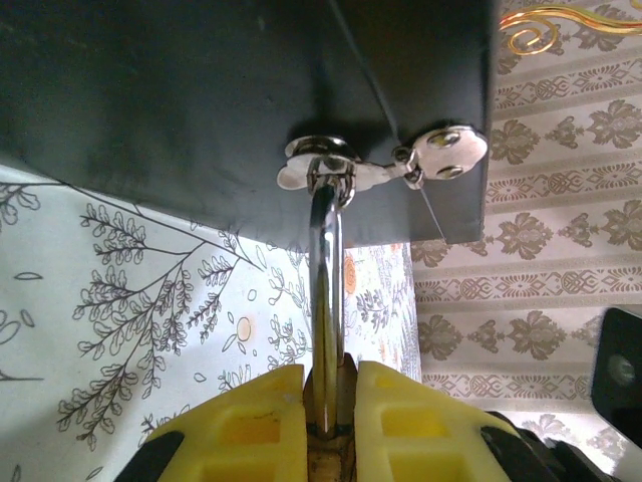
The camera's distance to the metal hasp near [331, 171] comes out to 7.0 cm.
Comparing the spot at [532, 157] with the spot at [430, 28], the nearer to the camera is the spot at [430, 28].
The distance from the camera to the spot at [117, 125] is 5.9 cm.
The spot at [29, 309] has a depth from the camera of 7.4 cm.
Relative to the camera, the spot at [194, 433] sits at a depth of 6.3 cm.
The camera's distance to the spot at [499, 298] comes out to 56.8 cm.
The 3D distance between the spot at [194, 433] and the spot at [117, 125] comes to 5.0 cm.
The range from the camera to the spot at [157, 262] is 10.7 cm.
